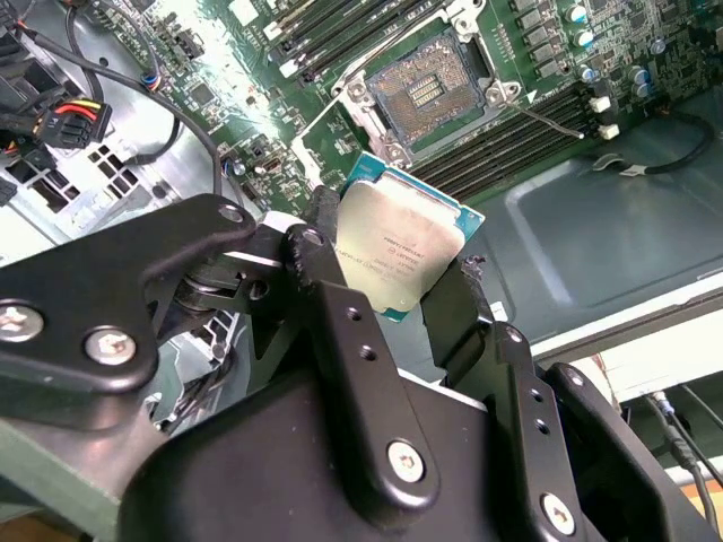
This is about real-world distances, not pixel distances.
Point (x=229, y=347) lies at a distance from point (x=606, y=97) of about 30 cm.
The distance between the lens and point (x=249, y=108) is 29 cm.
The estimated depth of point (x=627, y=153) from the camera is 28 cm.
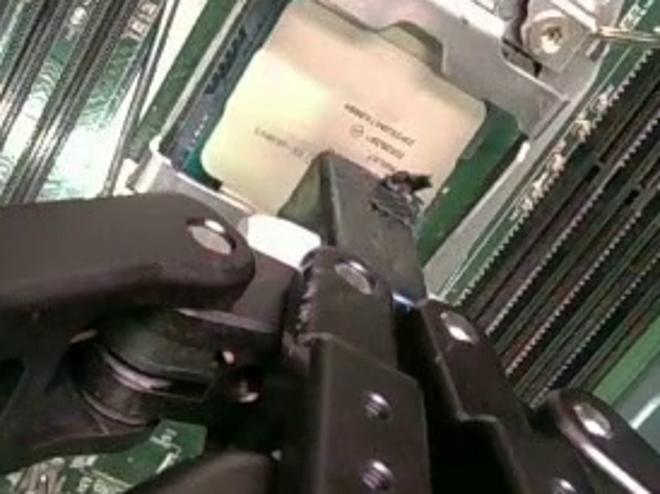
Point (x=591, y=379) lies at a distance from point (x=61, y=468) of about 12 cm.
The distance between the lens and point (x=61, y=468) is 22 cm.
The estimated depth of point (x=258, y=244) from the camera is 13 cm.
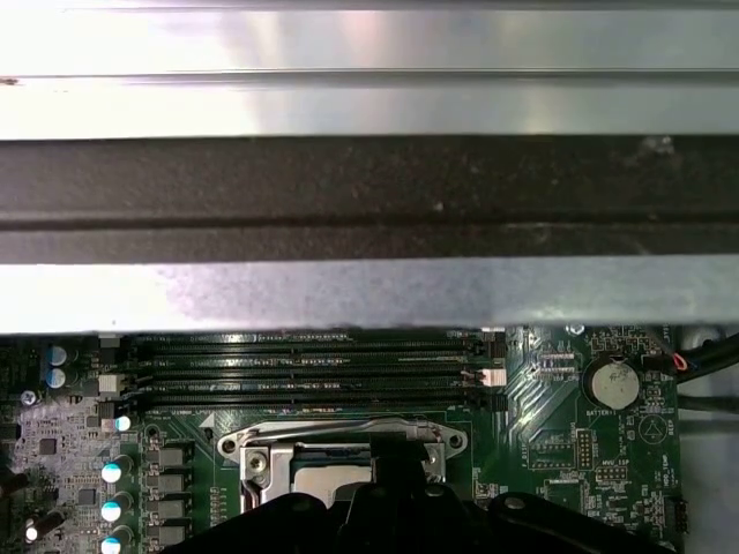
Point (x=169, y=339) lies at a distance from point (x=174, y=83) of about 12 cm.
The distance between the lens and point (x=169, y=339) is 19 cm.
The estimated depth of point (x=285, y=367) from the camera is 19 cm.
